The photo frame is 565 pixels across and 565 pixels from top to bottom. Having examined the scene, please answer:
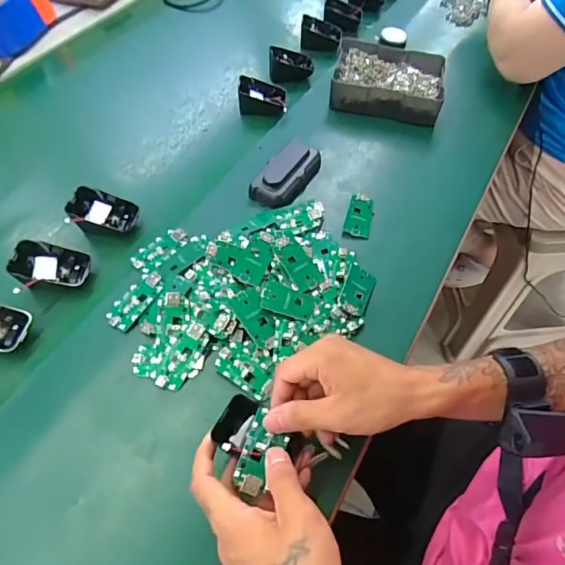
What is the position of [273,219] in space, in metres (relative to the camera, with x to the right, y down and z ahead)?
(-0.009, -0.073, 0.520)

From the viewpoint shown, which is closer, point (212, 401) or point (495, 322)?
point (212, 401)

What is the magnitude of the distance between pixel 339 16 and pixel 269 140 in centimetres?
33.8

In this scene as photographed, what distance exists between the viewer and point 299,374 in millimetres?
346

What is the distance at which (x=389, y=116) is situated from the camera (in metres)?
0.639

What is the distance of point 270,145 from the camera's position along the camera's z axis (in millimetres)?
598

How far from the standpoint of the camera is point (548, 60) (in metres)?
0.613

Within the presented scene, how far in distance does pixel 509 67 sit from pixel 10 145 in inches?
30.75

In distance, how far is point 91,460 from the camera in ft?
1.287

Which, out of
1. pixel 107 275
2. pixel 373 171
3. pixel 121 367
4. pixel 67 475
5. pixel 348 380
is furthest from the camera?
pixel 373 171

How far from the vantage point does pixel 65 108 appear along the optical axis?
2.649 ft

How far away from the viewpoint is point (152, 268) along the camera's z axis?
0.491 meters

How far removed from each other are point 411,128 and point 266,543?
0.561 metres

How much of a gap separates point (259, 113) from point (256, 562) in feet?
1.803

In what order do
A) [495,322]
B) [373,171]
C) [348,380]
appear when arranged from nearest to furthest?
[348,380] < [373,171] < [495,322]

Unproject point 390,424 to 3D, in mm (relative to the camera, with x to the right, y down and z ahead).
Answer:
(82, 108, 329)

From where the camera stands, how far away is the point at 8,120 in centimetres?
75.1

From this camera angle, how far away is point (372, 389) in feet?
1.073

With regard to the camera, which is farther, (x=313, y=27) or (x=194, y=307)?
(x=313, y=27)

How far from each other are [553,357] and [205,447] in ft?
0.977

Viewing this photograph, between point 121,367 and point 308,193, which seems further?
point 308,193

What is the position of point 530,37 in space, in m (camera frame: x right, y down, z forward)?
(0.354, -0.349, 0.602)

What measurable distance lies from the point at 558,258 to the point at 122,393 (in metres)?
0.851
